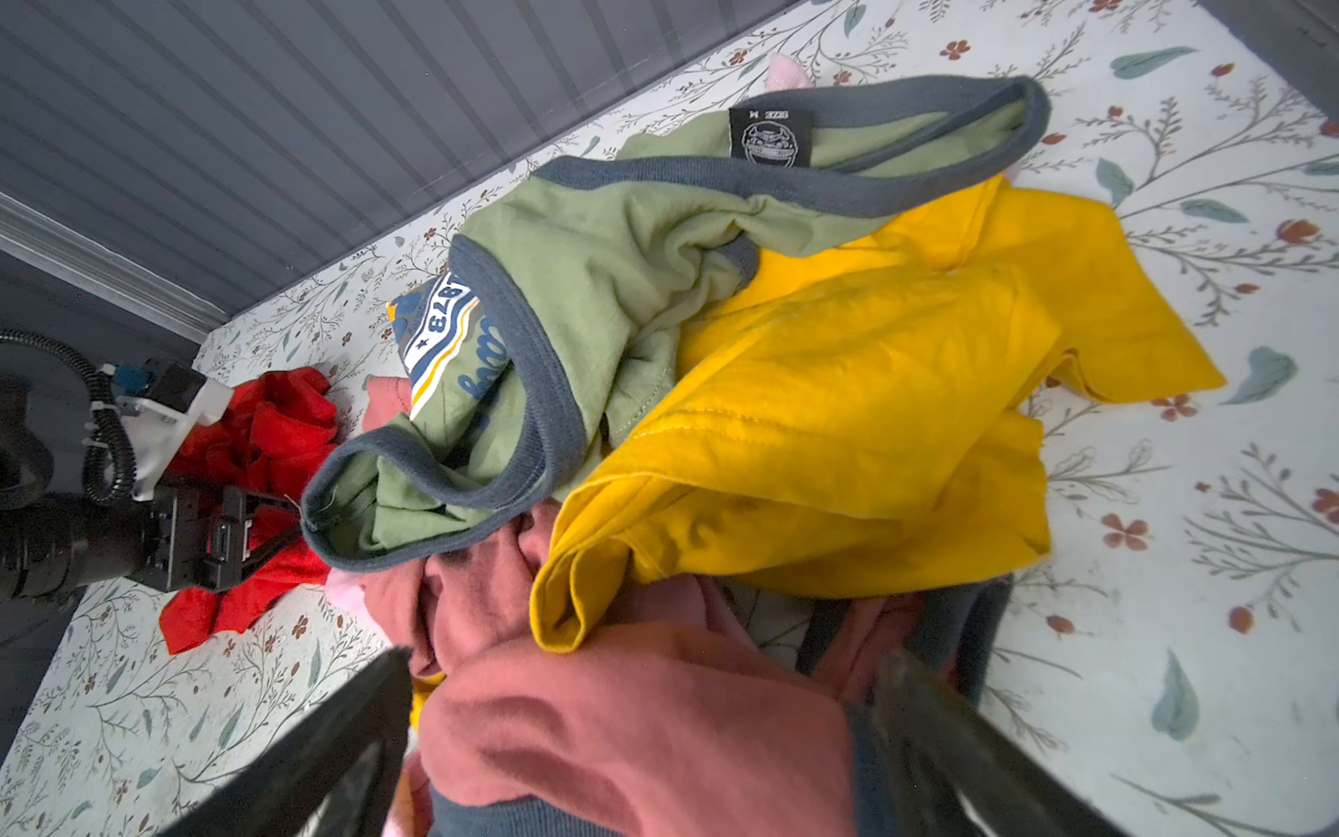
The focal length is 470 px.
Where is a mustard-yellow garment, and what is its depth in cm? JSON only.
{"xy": [830, 466], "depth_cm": 14.3}
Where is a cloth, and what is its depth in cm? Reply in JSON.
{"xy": [267, 446], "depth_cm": 42.4}
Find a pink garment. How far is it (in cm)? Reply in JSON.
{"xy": [662, 734], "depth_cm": 12.5}
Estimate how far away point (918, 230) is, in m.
0.221
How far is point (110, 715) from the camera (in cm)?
44.0
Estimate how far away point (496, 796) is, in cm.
13.5
